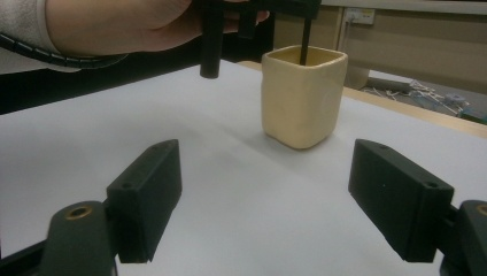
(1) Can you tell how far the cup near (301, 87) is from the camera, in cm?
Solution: around 27.6 cm
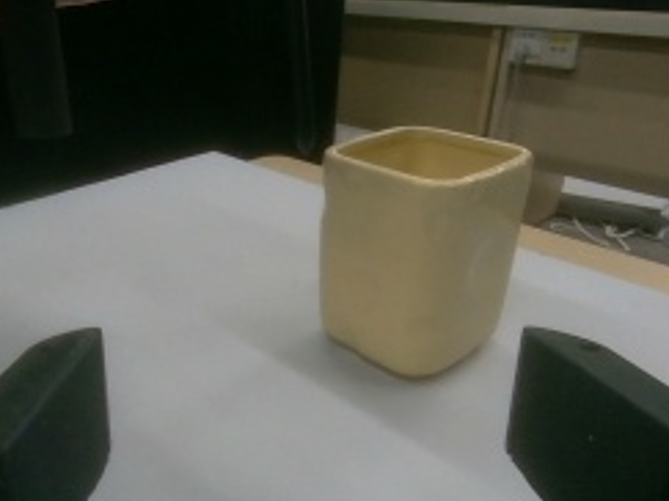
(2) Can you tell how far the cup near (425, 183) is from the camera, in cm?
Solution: around 26.2 cm
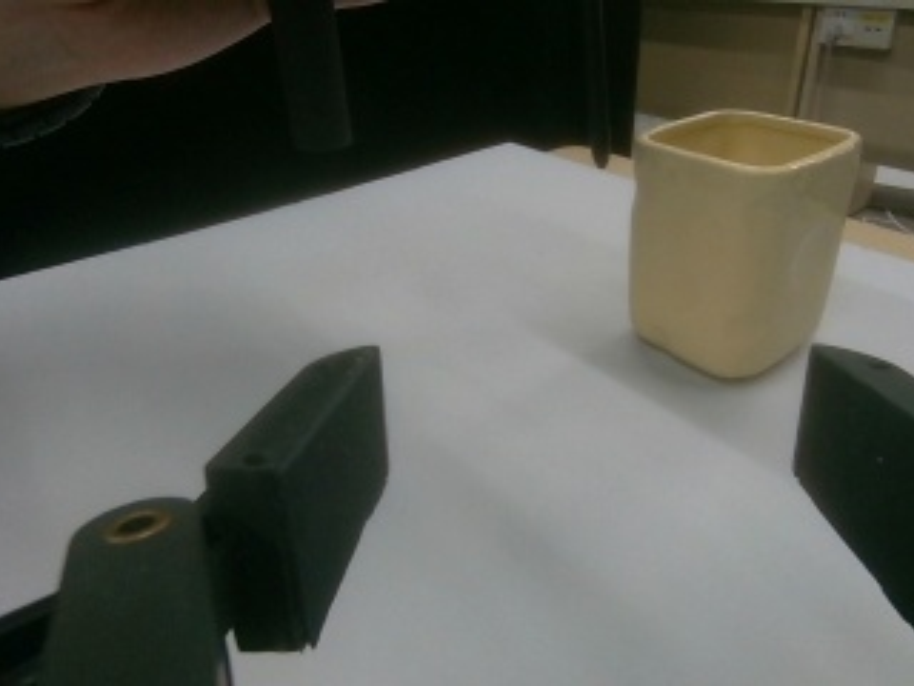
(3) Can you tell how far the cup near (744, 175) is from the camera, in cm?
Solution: around 25.3 cm
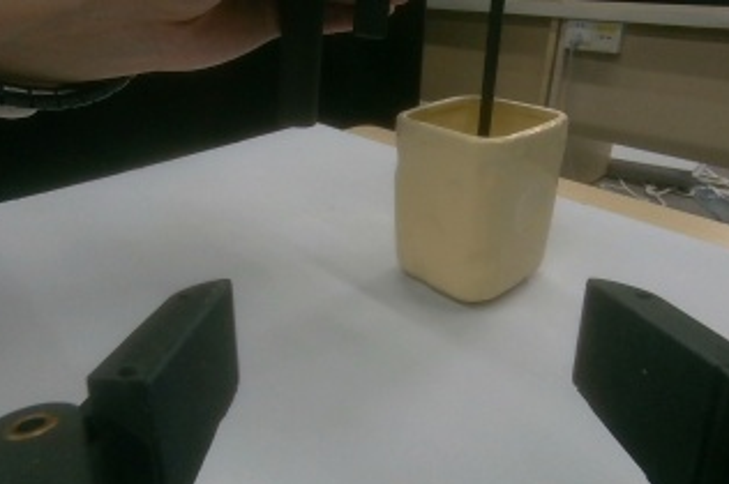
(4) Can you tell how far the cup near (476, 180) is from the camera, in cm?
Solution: around 27.7 cm
